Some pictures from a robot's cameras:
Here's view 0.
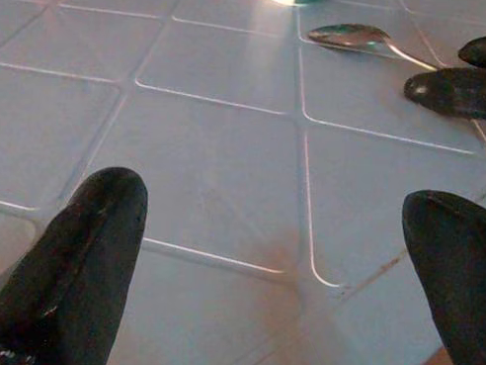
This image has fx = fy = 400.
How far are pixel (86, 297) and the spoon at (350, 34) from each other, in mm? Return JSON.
{"estimate_mm": 285}
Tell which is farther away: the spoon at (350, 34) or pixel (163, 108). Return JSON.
{"estimate": "spoon at (350, 34)"}
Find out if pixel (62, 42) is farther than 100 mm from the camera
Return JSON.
{"estimate": true}
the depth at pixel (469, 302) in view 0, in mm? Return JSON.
{"estimate_mm": 75}
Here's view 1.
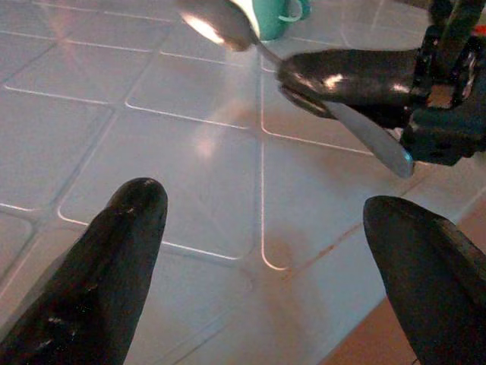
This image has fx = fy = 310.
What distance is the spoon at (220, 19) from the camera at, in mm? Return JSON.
{"estimate_mm": 195}
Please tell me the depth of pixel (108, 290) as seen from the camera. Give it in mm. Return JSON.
{"estimate_mm": 62}
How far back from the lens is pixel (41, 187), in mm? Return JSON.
{"estimate_mm": 167}
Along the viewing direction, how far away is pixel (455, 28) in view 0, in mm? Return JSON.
{"estimate_mm": 337}
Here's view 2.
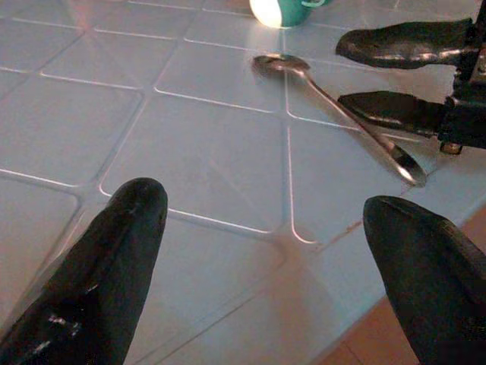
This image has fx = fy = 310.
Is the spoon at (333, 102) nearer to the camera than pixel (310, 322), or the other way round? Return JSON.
{"estimate": "pixel (310, 322)"}
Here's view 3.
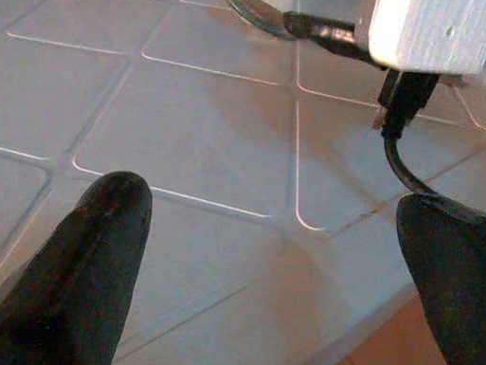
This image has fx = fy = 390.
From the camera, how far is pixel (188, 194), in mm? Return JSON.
{"estimate_mm": 166}
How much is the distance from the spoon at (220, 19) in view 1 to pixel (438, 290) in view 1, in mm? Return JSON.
{"estimate_mm": 188}
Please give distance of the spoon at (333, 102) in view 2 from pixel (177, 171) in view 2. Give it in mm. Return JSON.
{"estimate_mm": 134}
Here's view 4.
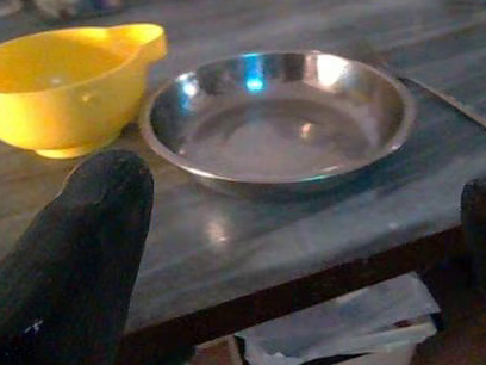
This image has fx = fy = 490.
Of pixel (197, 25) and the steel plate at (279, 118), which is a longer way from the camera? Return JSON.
{"estimate": "pixel (197, 25)"}
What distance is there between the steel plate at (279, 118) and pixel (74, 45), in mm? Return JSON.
{"estimate_mm": 151}
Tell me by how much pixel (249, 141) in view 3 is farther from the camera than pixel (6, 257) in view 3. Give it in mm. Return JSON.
{"estimate_mm": 57}
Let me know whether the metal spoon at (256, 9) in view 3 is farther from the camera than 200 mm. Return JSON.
{"estimate": true}
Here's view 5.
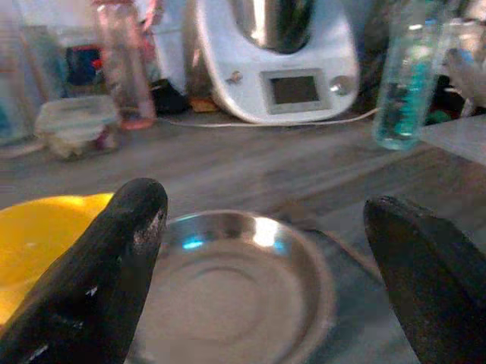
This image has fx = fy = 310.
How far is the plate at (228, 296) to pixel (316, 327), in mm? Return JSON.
{"estimate_mm": 77}
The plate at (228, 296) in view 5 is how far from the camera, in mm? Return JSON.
{"estimate_mm": 237}
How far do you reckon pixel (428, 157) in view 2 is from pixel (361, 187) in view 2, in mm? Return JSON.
{"estimate_mm": 58}
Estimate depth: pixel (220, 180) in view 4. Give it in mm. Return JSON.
{"estimate_mm": 235}
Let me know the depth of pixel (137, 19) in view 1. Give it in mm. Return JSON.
{"estimate_mm": 384}
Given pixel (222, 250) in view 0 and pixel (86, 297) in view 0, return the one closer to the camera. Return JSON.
{"estimate": "pixel (86, 297) in view 0"}
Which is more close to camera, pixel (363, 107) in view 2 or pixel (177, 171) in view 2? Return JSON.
{"estimate": "pixel (177, 171) in view 2"}
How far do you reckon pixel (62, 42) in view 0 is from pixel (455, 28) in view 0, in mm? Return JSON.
{"estimate_mm": 319}
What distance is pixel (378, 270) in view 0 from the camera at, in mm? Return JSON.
{"estimate_mm": 156}
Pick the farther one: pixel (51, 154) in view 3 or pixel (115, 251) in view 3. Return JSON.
{"estimate": "pixel (51, 154) in view 3"}
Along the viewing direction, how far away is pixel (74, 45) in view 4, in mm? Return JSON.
{"estimate_mm": 337}
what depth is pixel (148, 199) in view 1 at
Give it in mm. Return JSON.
{"estimate_mm": 85}
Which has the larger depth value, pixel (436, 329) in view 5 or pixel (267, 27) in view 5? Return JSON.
{"estimate": "pixel (267, 27) in view 5"}
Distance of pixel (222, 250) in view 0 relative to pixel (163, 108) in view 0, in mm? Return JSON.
{"estimate_mm": 106}
